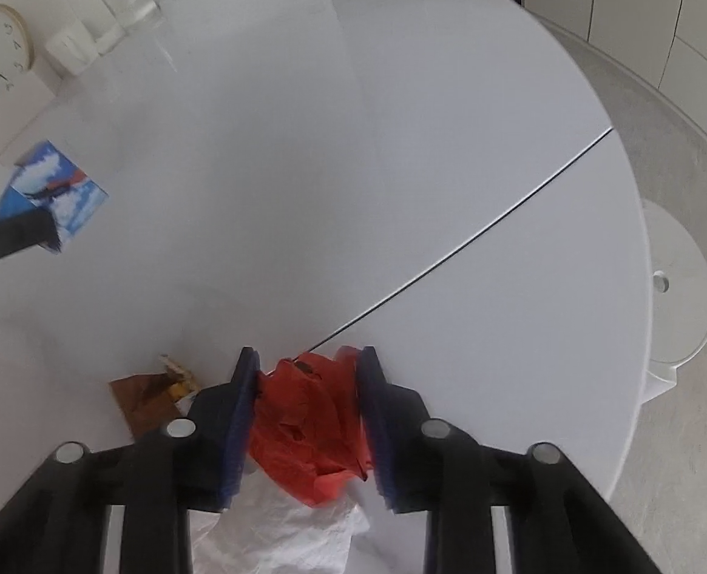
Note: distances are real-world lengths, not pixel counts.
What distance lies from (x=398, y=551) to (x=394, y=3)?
455 millimetres

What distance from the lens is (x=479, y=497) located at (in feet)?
0.197

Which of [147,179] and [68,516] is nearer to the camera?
[68,516]

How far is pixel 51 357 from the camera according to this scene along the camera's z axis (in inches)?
8.86

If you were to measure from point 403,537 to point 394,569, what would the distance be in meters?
0.018

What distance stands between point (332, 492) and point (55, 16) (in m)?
0.846

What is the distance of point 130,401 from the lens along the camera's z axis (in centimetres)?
17.7

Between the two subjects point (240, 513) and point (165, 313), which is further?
point (165, 313)

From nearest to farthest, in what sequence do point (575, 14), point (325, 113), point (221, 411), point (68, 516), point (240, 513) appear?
point (68, 516) < point (221, 411) < point (240, 513) < point (325, 113) < point (575, 14)

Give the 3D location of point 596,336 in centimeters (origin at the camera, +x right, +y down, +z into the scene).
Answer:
(12.6, 2.7, 16.2)

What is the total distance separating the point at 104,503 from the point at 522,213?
8.79 inches

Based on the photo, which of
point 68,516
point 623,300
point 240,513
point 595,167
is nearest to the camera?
point 68,516

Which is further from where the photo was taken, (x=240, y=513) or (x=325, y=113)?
(x=325, y=113)

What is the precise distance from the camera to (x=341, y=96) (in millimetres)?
263

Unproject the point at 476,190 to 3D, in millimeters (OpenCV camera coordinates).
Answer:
(73, -56, 208)

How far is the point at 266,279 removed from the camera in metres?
0.212

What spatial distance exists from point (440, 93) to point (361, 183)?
0.330ft

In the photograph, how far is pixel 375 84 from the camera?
0.858 feet

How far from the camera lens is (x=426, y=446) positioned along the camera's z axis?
77 mm

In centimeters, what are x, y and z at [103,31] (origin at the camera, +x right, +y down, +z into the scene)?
(-45.4, -47.9, 46.0)

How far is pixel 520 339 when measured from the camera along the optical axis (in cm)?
17.1

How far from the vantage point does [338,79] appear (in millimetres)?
273

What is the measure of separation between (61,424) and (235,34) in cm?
44.3
